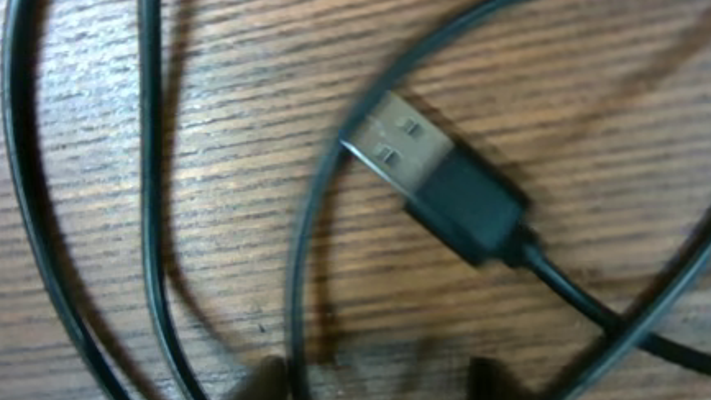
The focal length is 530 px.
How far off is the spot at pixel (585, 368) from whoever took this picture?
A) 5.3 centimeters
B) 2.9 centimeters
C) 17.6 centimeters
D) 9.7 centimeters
D
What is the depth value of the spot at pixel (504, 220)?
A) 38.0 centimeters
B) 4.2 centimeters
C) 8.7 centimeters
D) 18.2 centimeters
C
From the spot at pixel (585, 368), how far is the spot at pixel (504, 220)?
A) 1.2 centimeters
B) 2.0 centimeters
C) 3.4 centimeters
C
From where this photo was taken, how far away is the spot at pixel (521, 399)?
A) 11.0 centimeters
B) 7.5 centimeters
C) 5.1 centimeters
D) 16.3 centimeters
B
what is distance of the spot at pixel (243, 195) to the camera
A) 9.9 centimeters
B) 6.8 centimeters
A
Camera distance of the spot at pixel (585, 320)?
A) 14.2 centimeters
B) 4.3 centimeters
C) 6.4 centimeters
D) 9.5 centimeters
D
